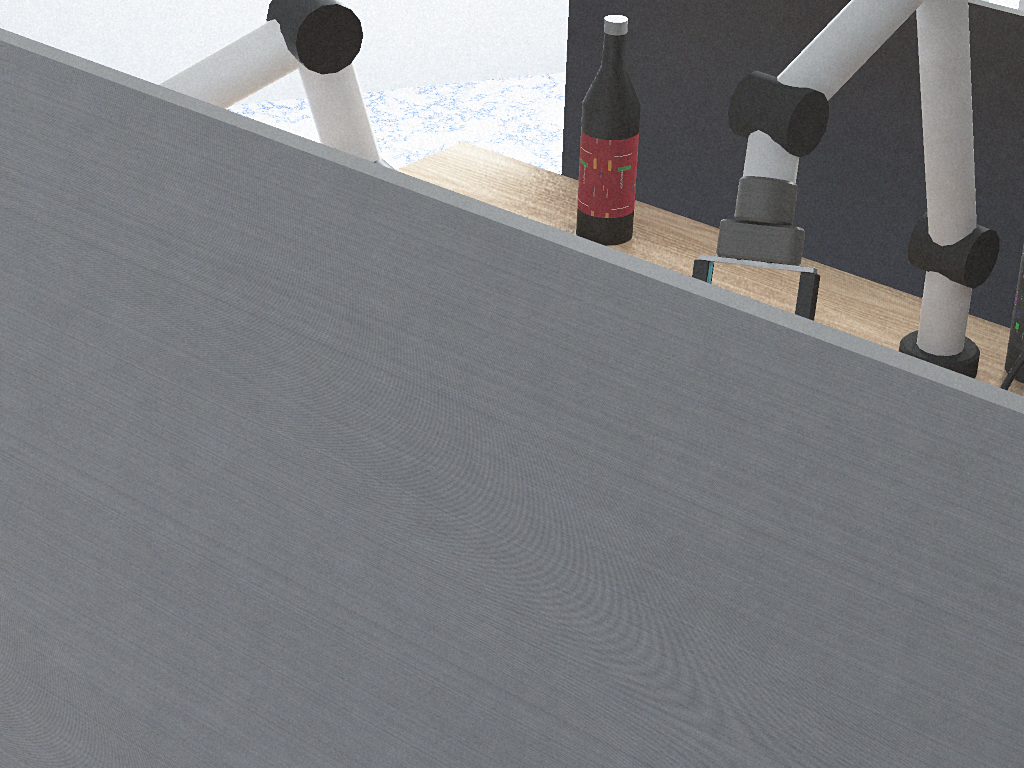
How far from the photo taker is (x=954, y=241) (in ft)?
8.153

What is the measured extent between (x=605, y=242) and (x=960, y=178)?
59.4cm

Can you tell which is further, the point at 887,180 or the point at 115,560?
the point at 887,180

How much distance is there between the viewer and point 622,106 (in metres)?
2.804

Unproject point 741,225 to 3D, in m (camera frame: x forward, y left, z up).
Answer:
(2.280, -0.240, 0.166)

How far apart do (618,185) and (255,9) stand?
121.99 inches

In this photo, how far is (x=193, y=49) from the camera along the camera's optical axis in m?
5.741

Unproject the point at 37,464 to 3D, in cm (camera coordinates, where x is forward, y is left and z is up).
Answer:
(203.4, 44.3, -7.5)

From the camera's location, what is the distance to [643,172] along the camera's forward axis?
3337 mm

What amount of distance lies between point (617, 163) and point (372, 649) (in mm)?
1177

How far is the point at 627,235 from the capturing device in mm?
2899

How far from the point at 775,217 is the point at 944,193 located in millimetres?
286

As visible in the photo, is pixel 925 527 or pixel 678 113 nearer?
pixel 925 527

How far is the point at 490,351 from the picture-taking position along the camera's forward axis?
1.590 m

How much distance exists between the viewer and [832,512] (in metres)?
1.436

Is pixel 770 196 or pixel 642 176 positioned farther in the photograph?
pixel 642 176

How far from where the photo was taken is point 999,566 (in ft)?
4.475
